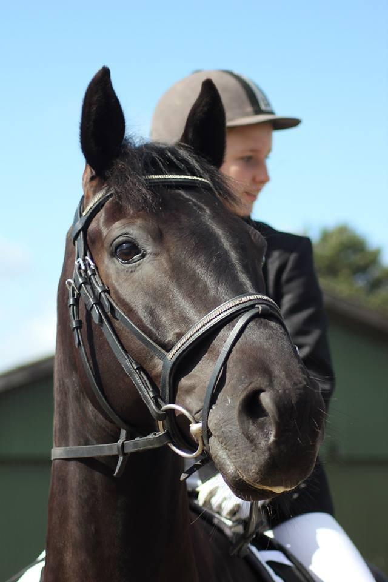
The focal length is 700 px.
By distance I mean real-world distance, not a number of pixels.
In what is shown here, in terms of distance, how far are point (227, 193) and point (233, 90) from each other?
2272 millimetres

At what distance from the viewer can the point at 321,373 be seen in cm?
398

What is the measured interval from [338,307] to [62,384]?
16659 mm

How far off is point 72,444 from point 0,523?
14.3 meters

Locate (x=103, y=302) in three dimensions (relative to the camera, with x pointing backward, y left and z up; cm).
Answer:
(-276, 35, -4)

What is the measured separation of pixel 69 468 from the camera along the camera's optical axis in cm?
292

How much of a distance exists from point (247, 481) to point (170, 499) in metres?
0.76

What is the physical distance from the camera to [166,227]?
2.71 metres

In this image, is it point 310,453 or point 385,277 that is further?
point 385,277

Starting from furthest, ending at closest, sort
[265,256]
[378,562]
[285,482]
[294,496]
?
[378,562]
[265,256]
[294,496]
[285,482]

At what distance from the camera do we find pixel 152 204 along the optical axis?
2773 mm

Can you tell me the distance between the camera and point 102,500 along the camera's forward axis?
2.81m

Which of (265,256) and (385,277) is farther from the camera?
(385,277)

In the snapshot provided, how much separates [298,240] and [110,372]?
6.63 ft

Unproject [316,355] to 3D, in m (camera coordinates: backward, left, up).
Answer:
(-3.94, -0.69, -0.36)

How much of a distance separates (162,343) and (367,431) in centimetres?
1754

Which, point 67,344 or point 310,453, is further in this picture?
point 67,344

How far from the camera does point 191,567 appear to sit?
113 inches

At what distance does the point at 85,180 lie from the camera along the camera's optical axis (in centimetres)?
316

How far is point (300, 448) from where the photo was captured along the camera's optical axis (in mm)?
2203

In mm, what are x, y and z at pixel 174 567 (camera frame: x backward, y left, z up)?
(-2795, 79, -1102)

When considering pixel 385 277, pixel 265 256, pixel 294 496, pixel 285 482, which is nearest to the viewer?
pixel 285 482

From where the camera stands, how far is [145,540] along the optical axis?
2785mm
